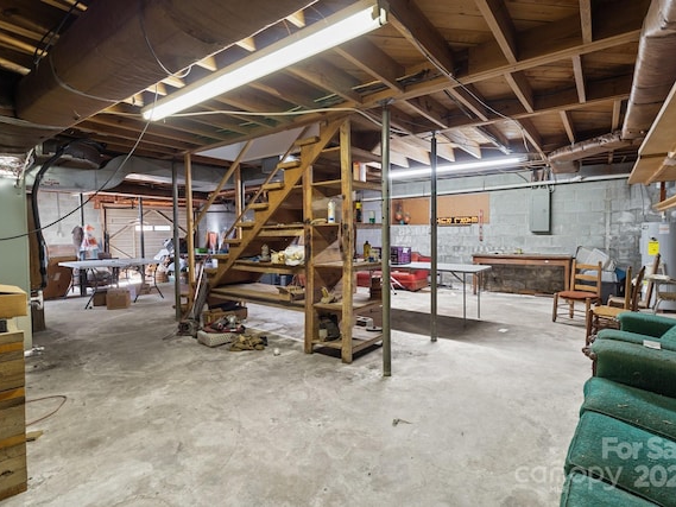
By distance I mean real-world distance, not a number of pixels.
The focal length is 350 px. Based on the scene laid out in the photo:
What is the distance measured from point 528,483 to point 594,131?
4595mm

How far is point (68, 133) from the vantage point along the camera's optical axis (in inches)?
164

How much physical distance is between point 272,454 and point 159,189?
8.75m

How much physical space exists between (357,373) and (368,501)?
1.51 m

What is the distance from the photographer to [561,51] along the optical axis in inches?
86.9

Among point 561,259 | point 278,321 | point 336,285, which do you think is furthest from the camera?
point 561,259

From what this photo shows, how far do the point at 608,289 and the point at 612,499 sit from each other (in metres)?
6.46

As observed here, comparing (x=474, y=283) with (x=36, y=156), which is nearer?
(x=36, y=156)

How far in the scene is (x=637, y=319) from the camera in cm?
237

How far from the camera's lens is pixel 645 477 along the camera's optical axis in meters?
1.08

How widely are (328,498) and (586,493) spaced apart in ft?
3.60

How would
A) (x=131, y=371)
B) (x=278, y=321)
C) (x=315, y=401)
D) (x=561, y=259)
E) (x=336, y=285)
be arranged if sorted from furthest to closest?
(x=561, y=259) → (x=278, y=321) → (x=336, y=285) → (x=131, y=371) → (x=315, y=401)

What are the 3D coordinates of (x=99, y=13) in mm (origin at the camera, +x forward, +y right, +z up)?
(1610, -1082, 1090)

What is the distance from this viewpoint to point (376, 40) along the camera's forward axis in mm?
2462

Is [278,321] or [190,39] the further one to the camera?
[278,321]

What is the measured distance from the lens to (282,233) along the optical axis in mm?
3843

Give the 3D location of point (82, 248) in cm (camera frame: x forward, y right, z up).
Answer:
(832, -598, 11)

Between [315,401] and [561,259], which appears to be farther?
[561,259]

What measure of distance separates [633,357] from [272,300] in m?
3.18

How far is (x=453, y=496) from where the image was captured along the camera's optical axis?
1638mm

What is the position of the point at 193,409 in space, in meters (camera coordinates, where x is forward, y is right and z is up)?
(2.53, -1.04, -1.12)

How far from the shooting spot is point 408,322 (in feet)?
16.1

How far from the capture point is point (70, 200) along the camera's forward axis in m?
10.1
